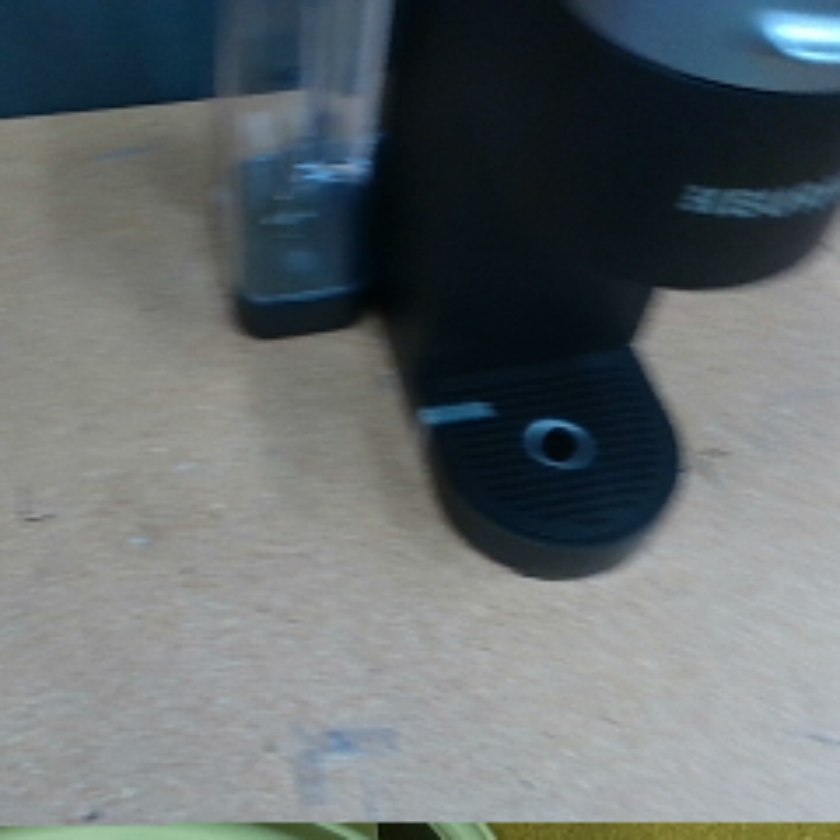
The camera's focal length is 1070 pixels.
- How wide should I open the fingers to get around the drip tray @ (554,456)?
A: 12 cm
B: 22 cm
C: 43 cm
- A
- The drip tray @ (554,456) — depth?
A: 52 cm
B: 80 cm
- A
